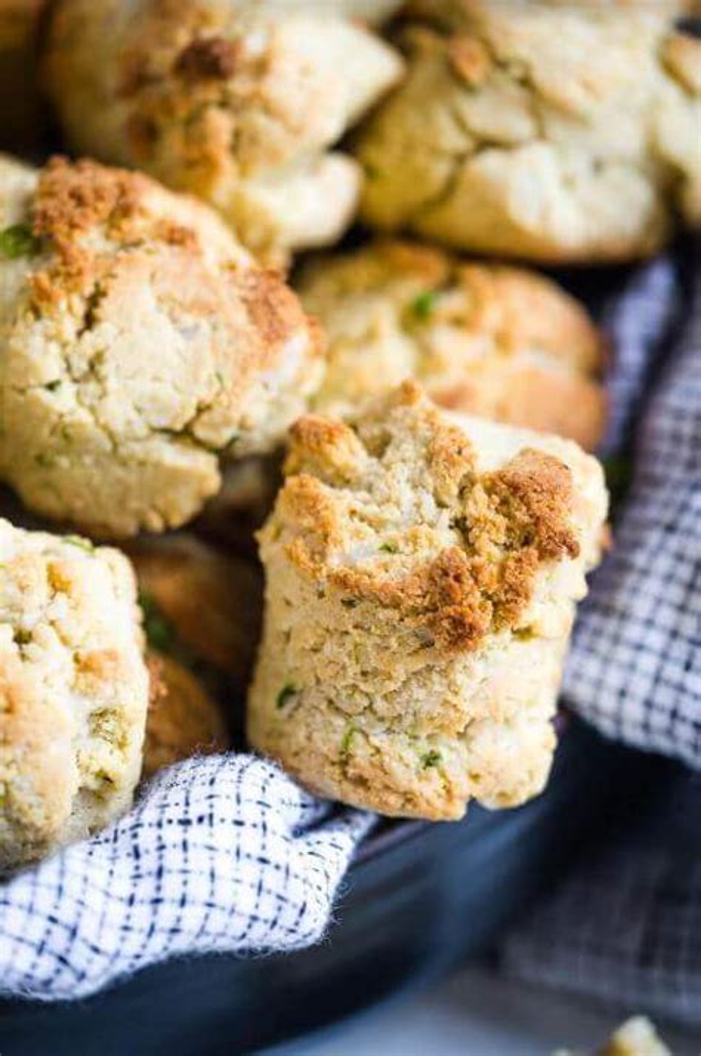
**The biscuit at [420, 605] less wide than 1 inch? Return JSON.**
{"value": false}

